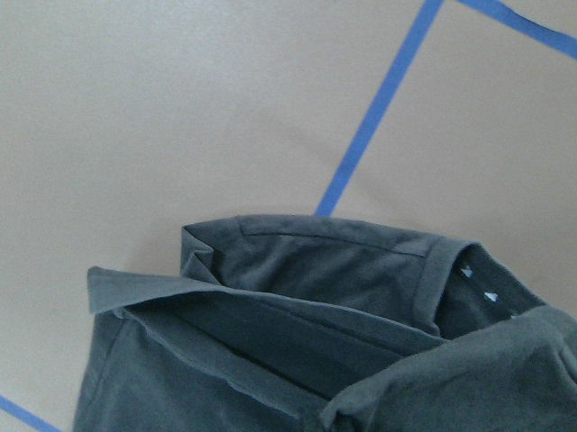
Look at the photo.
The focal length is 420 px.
In this image, the depth of the point at (171, 256) is roughly 277 millimetres.
In this image, the depth of the point at (233, 380) is roughly 269 millimetres.
In this image, the depth of the point at (320, 115) is roughly 258 millimetres.
